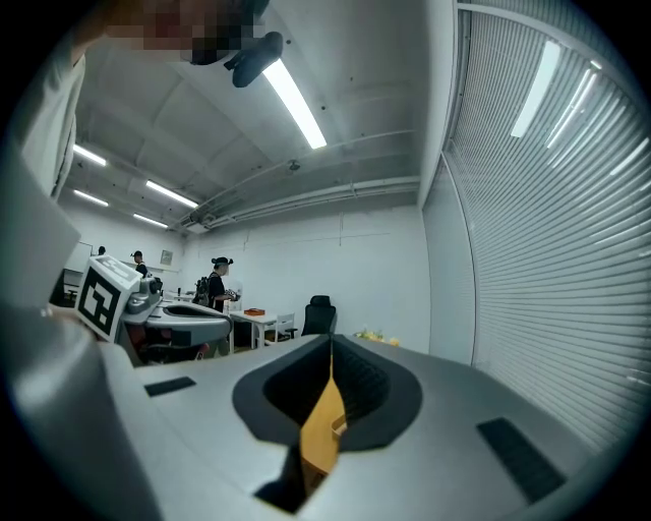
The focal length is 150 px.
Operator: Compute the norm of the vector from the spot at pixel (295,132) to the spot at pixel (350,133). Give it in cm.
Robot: Roughly 97.7 cm in a straight line.
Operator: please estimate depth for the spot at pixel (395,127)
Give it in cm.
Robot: Approximately 194.5 cm.
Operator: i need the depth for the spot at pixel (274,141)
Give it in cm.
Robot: About 243.4 cm.
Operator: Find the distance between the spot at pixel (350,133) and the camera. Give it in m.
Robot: It's 2.203 m away.
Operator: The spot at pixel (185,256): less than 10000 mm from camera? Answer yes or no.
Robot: yes
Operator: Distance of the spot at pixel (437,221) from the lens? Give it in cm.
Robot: It's about 147.8 cm away.
